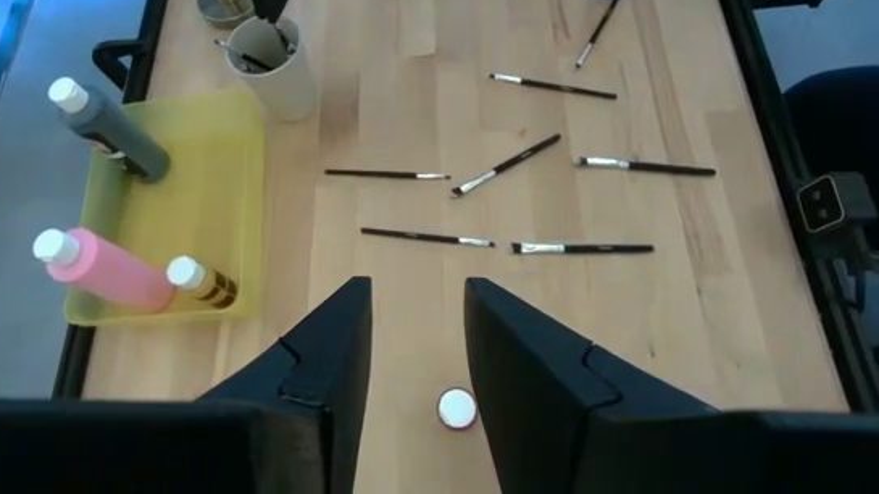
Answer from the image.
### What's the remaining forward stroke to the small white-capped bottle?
21.8 centimeters.

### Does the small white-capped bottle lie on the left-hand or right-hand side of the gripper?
Right.

